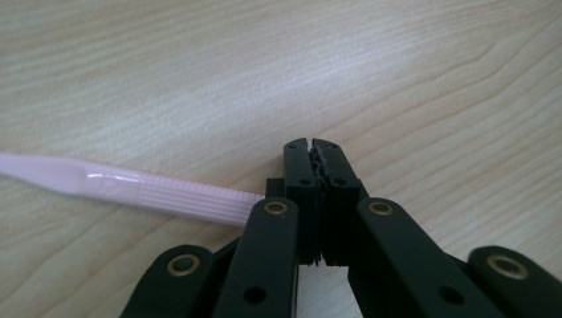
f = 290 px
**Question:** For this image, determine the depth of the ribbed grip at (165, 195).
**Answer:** It's 4.1 inches away.

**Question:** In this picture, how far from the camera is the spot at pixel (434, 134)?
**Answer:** Maybe 4.9 inches.

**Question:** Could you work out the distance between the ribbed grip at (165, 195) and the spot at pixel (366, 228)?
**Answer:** They're about 2.8 inches apart.

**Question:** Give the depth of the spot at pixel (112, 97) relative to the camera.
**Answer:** Roughly 4.1 inches from the viewpoint.

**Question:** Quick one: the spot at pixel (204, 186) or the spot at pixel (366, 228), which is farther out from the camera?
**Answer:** That would be the spot at pixel (204, 186).

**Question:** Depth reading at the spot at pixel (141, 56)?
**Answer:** About 4.2 inches.

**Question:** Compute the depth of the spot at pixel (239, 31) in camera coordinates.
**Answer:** 4.4 inches from the camera.

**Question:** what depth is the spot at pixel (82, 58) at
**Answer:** Roughly 4.0 inches.

